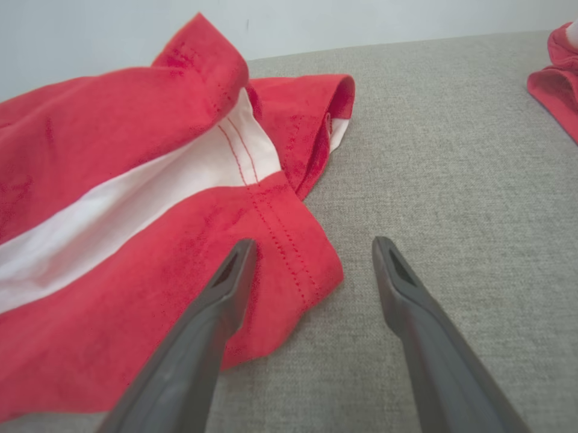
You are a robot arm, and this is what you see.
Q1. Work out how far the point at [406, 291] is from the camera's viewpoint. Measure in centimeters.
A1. 8.0 cm.

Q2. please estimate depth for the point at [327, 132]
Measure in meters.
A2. 0.157 m.

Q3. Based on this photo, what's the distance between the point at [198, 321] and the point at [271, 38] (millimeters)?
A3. 501 mm.

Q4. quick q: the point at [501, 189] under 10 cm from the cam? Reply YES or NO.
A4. NO.

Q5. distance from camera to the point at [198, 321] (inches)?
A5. 3.0 in.

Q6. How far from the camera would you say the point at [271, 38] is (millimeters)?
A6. 477 mm.

